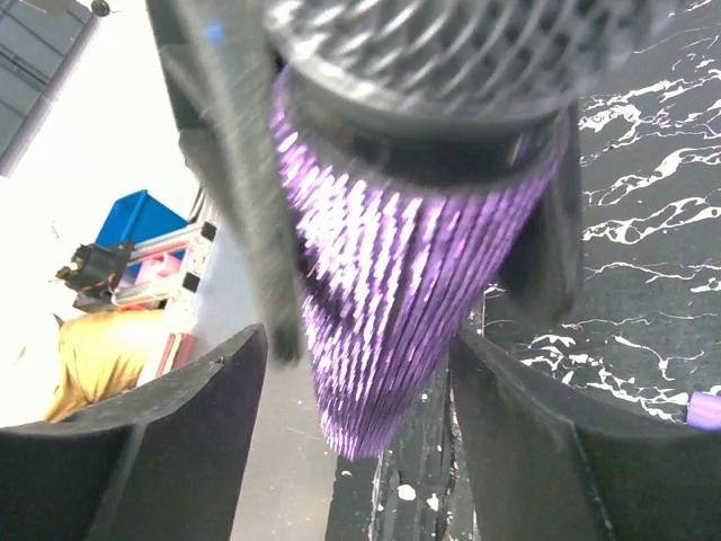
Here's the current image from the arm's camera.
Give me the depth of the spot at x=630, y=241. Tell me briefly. Around 15.6 in.
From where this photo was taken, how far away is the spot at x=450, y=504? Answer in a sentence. That's 15.5 in.
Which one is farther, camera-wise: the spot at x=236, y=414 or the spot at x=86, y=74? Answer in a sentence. It's the spot at x=86, y=74.
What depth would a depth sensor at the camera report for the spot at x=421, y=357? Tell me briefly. Roughly 3.8 in from the viewpoint.
